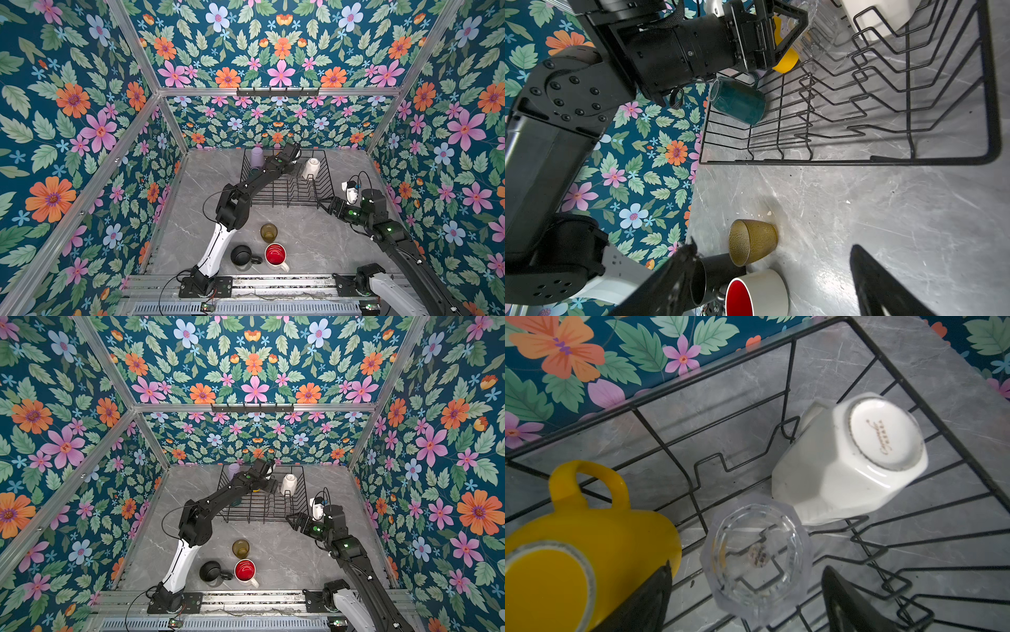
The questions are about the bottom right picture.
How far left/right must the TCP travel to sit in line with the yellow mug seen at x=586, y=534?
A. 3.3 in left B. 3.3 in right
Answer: A.
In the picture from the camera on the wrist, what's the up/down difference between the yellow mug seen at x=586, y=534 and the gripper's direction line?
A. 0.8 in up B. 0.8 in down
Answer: A.
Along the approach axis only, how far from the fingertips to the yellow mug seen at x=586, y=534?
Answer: 0.4 in
